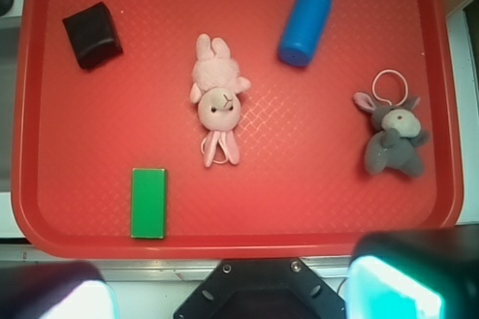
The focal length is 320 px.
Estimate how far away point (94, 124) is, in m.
0.297
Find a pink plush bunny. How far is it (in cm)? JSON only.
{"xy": [218, 100], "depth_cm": 28.0}
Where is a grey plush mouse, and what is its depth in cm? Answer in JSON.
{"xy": [393, 134], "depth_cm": 27.0}
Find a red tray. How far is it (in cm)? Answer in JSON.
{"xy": [37, 106], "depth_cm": 29.5}
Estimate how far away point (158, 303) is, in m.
0.292
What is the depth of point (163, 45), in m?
0.304
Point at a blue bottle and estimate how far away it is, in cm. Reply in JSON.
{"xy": [307, 14], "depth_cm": 28.8}
